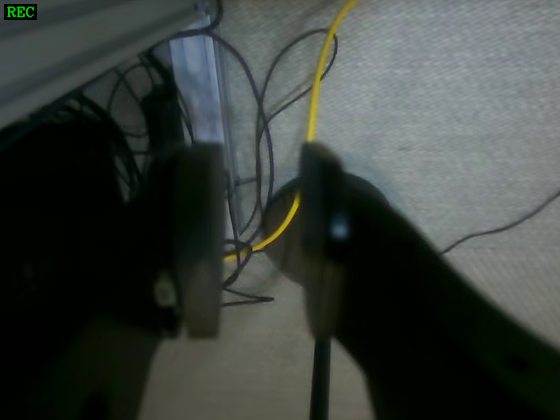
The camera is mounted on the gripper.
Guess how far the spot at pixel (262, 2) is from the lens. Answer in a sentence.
It's 0.582 metres away.
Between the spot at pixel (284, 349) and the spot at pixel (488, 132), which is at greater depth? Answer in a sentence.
It's the spot at pixel (284, 349).
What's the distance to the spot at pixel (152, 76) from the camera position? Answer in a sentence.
I'd say 0.647 metres.
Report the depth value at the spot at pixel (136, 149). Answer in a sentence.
It's roughly 0.712 metres from the lens.
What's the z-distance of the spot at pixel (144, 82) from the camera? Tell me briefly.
0.653 metres from the camera.
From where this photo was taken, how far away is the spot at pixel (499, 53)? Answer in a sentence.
That's 0.585 metres.
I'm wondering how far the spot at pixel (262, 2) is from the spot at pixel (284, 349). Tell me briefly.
Roughly 0.636 metres.
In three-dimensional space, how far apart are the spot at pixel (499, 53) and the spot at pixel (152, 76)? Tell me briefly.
0.460 metres or so.
